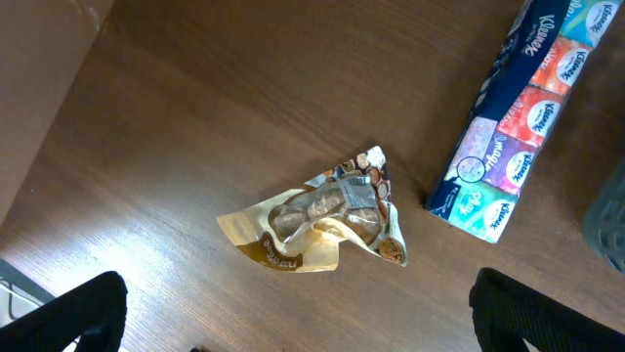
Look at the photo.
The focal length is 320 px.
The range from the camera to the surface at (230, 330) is 42 cm.
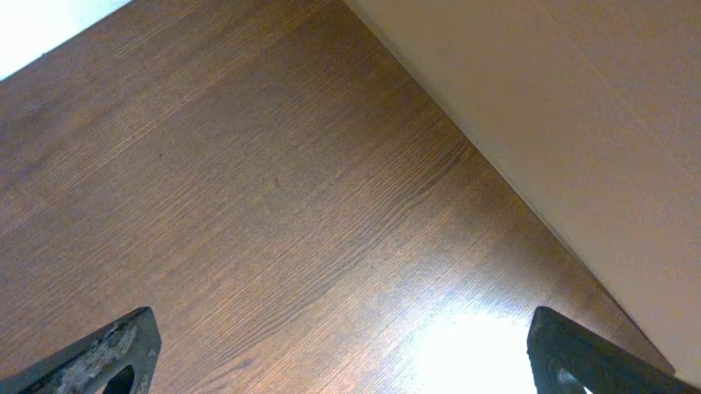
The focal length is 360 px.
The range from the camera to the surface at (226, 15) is 45 cm.
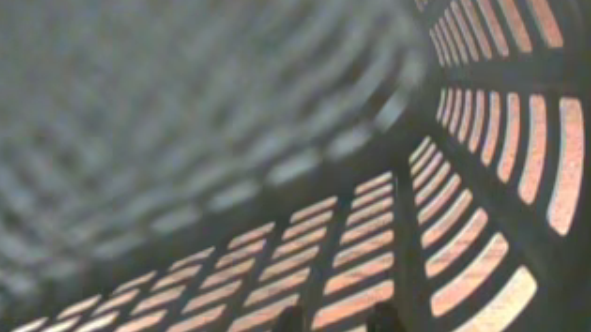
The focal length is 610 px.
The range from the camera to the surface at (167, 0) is 34 cm.
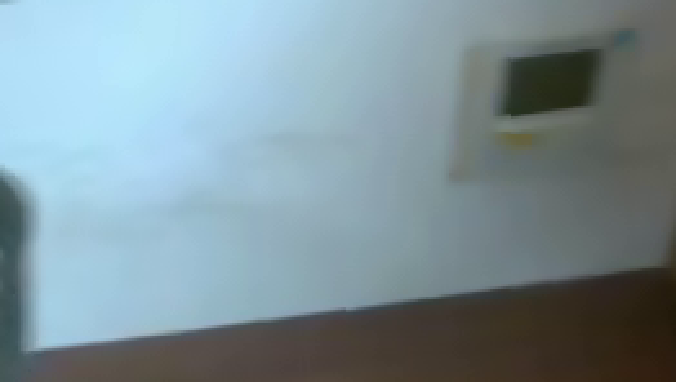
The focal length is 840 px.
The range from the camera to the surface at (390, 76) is 66 cm.
